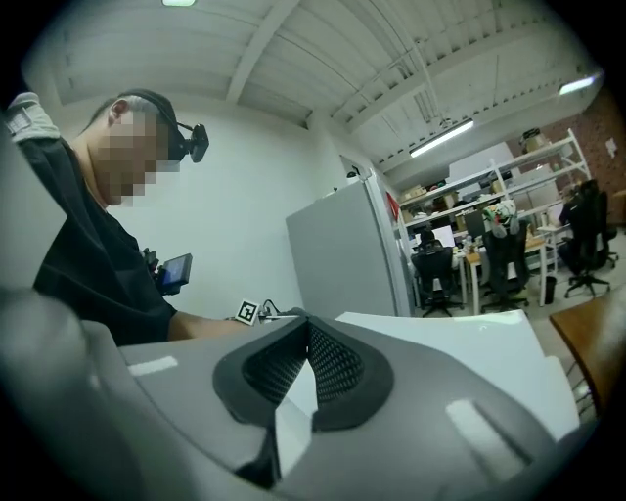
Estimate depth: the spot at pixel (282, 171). approx. 108 centimetres
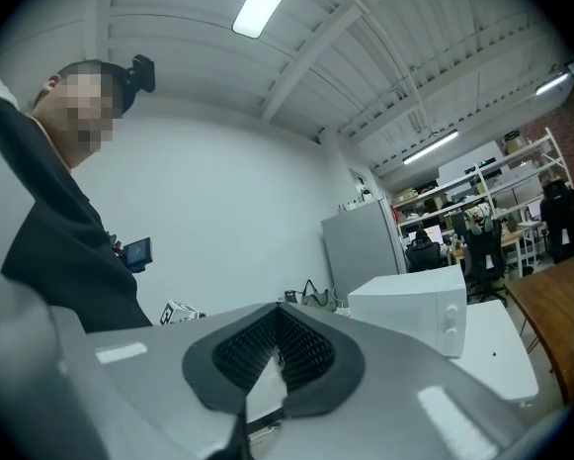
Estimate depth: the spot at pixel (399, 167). approx. 290 centimetres
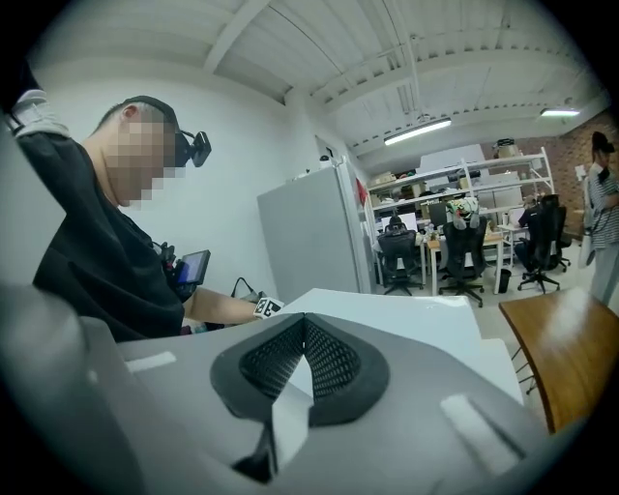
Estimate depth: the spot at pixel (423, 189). approx. 231 centimetres
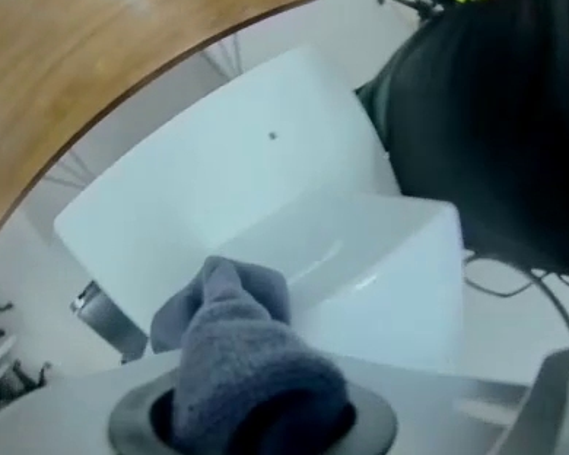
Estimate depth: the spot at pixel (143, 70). approx. 28 centimetres
